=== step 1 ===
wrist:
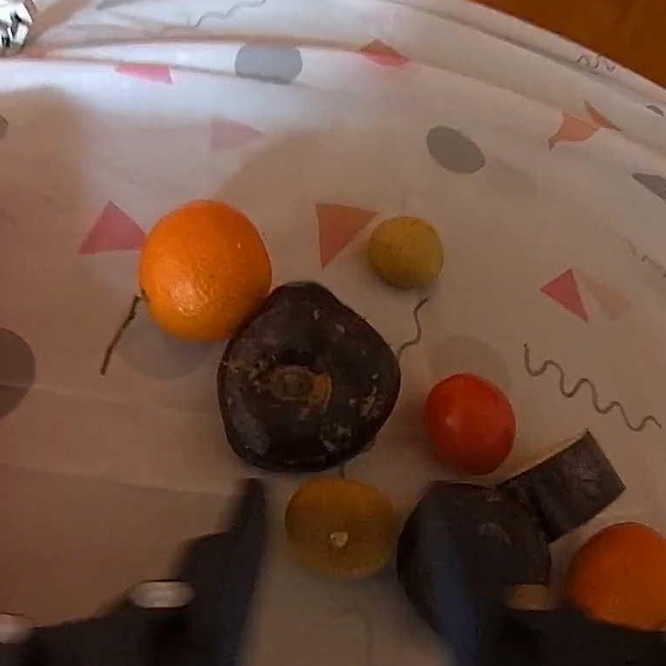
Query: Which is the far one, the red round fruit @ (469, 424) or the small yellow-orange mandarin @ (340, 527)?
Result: Between the red round fruit @ (469, 424) and the small yellow-orange mandarin @ (340, 527), the one lying at greater depth is the red round fruit.
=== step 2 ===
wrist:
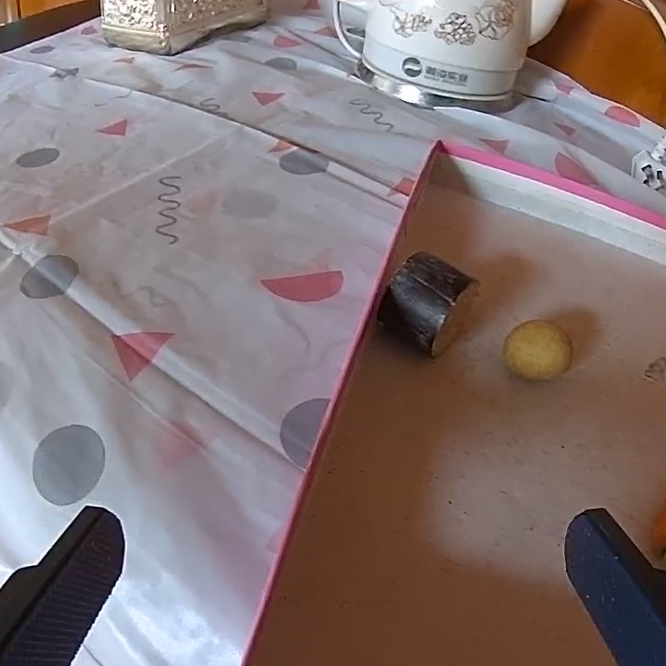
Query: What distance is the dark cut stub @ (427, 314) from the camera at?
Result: In this image, the depth of the dark cut stub @ (427, 314) is roughly 204 mm.
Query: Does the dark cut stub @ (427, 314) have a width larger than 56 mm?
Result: no
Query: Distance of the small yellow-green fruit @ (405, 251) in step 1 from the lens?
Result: The photo places the small yellow-green fruit @ (405, 251) in step 1 at a depth of 182 mm.
